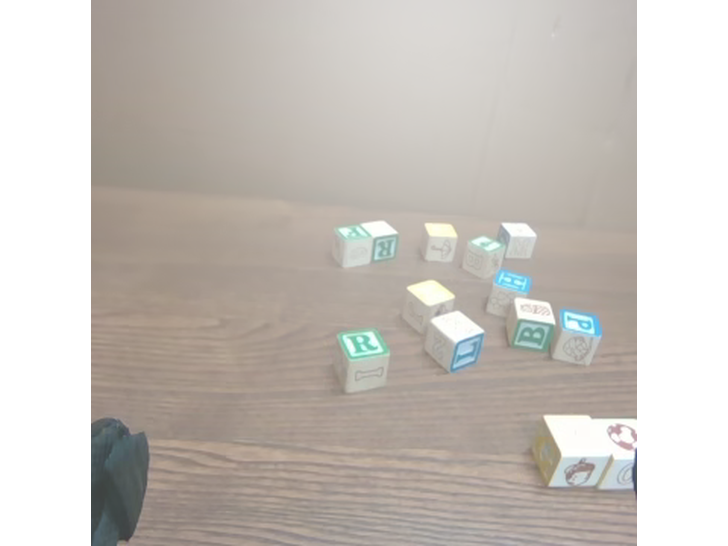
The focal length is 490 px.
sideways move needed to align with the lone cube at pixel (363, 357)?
Left by 7mm.

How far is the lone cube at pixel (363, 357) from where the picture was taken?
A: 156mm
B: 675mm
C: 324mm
C

